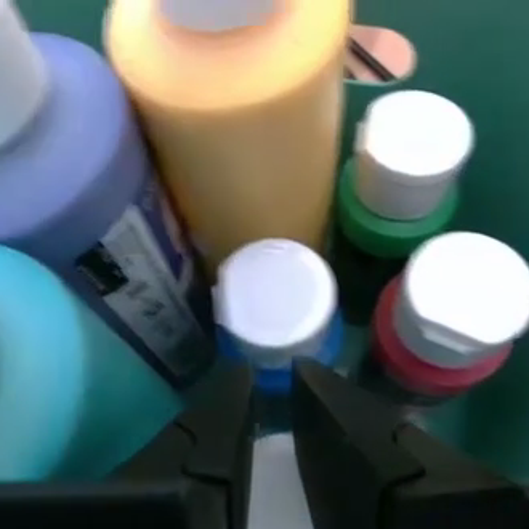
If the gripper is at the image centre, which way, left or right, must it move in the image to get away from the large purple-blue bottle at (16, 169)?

right

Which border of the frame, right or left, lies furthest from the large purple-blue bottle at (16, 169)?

right

